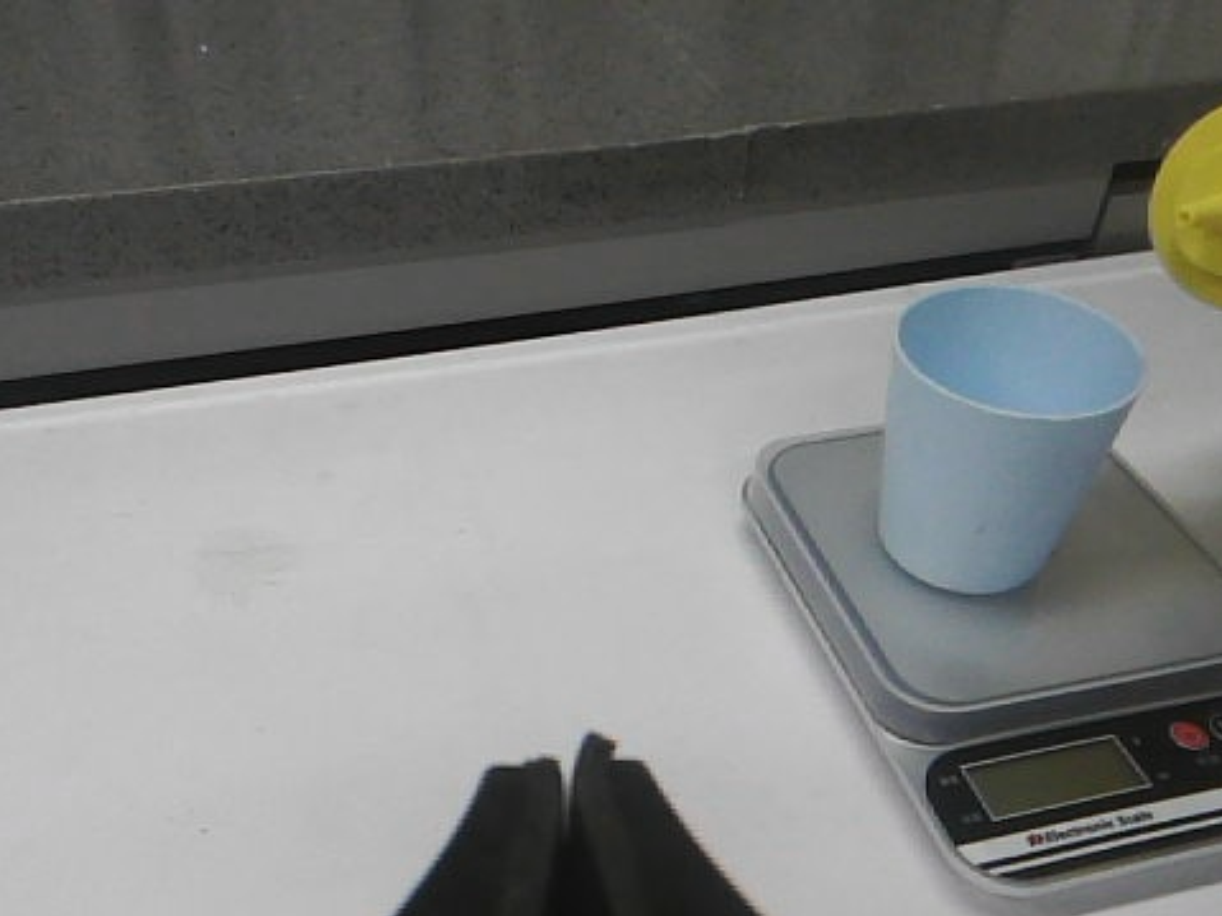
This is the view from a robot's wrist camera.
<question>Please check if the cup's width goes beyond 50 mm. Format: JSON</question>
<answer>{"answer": true}</answer>
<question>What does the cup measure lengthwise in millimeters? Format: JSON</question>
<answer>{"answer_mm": 101}</answer>
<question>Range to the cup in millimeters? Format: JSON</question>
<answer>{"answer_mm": 426}</answer>
